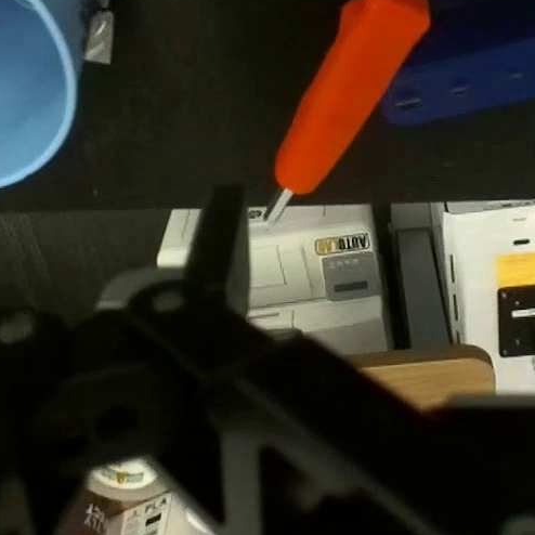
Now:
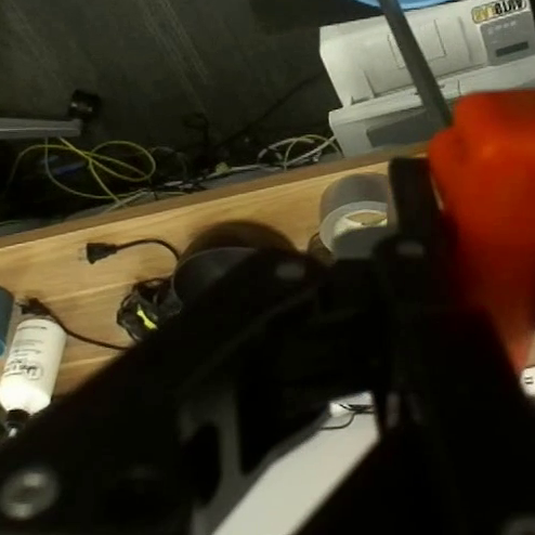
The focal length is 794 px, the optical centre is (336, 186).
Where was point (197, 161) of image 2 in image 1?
hidden
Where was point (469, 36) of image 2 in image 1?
[310, 267]
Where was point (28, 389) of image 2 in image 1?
out of view
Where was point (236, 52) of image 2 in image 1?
[78, 248]
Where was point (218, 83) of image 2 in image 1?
[53, 277]
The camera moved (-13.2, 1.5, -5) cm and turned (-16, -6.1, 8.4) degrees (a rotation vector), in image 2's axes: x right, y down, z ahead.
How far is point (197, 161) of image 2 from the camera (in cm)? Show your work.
Same point in image 1: hidden, so can't triangulate
Estimated depth ≈ 169.6 cm
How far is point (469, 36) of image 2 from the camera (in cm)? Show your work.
Same point in image 1: (310, 267)
Lens distortion: small
Corrected for the turn = (310, 267) rotated by (16, 6.1, -8.4) degrees = (391, 41)
Disparity in x = 391 - 469 = -78 px
Pixels from centre = 391 - 336 = 55 px
Depth = (focal length * move right - pixels from centre * move ahead) / disparity = (794 * (-13.2) - 55 * (-5)) / (-78) = (-10480.8 - (-275)) / (-78) = -10205.8 / (-78) = 130.8 cm
